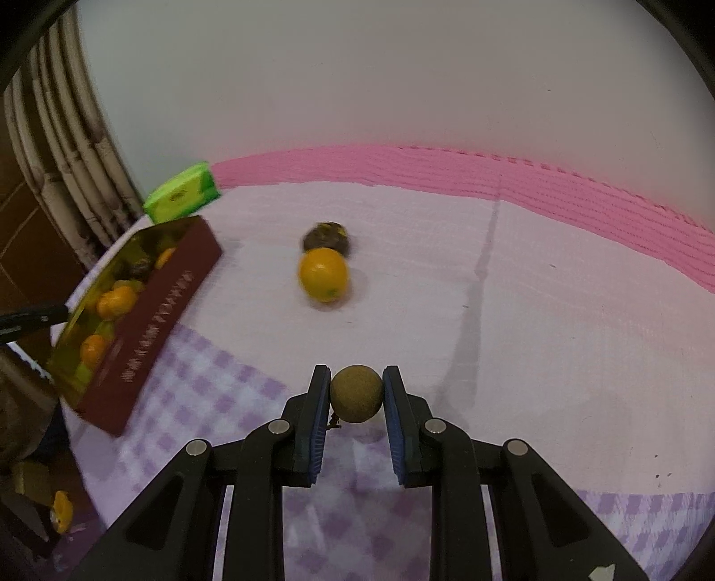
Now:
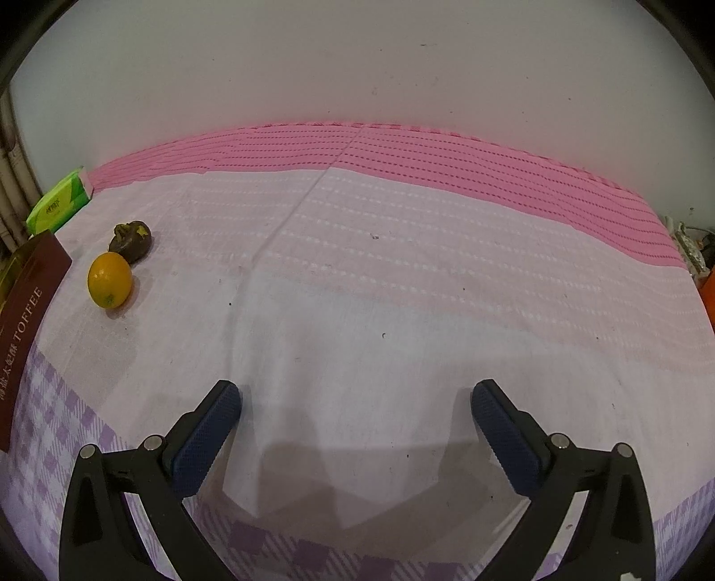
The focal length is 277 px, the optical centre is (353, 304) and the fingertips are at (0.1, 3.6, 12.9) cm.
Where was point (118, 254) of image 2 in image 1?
[334, 251]
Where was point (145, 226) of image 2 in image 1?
[342, 228]
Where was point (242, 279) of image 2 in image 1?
[467, 286]
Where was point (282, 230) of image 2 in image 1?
[491, 251]
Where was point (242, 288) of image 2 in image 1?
[470, 293]
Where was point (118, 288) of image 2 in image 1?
[339, 283]
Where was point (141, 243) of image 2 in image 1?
[343, 244]
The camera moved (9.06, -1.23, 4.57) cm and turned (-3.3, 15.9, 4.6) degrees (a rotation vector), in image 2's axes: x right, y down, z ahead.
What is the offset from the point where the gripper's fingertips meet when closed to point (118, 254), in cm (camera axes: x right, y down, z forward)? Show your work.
Match in image 1: (334, 251)
Lens distortion: too large to triangulate
Depth ~ 13.6 cm
Right of the camera ~ -16.1 cm
Down from the camera ~ -3.4 cm
Offset = (right, down, depth) - fingertips = (-16.1, -3.4, 13.6) - (0.1, 3.6, 12.9) = (-16.2, -7.0, 0.7) cm
If I closed now, would that point be between the fingertips? no
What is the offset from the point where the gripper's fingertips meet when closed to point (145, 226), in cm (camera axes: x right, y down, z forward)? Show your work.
Match in image 1: (342, 228)
Lens distortion: too large to triangulate
Depth ~ 16.9 cm
Right of the camera ~ -16.8 cm
Down from the camera ~ -6.3 cm
Offset = (right, down, depth) - fingertips = (-16.8, -6.3, 16.9) - (0.1, 3.6, 12.9) = (-16.9, -9.9, 4.0) cm
If I closed now, would that point be between the fingertips? no
